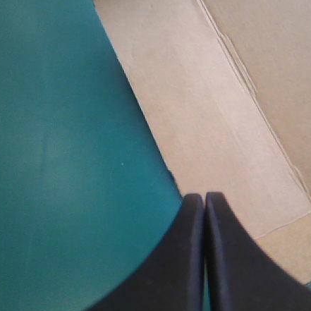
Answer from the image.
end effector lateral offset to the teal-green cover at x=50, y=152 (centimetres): left: 15.6
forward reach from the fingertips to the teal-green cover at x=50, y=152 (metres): 0.230
